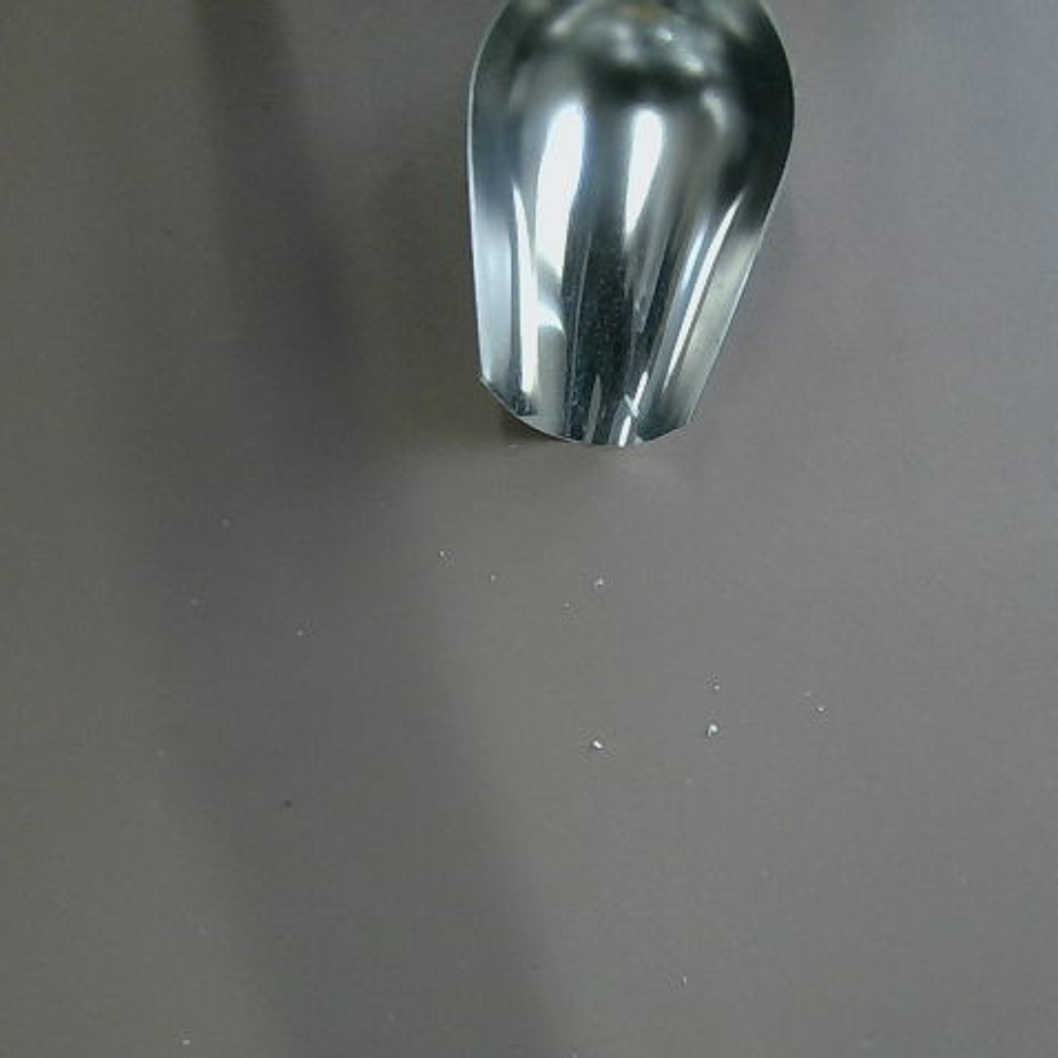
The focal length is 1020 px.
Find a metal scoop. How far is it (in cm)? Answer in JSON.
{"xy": [629, 120], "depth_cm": 31.6}
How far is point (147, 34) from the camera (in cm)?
33.3
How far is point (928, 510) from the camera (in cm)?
35.0
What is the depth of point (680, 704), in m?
0.349
